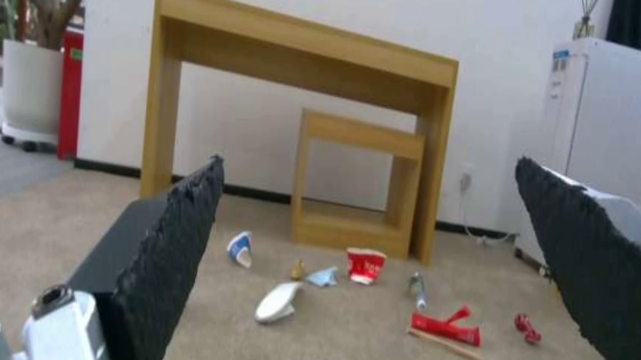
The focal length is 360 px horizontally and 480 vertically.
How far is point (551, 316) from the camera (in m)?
1.488
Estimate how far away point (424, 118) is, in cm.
188.9
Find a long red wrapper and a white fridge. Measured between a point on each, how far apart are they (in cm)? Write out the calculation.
Long red wrapper: pixel (435, 327), depth ~ 115.6 cm
White fridge: pixel (595, 139), depth ~ 186.5 cm
Offset across the image ~ 115.6 cm
Depth offset = 186.5 - 115.6 = 70.9 cm
Total distance = sqrt(offset across the image**2 + depth offset**2) = sqrt(115.6**2 + 70.9**2) = 135.6 cm
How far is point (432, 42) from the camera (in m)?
2.248
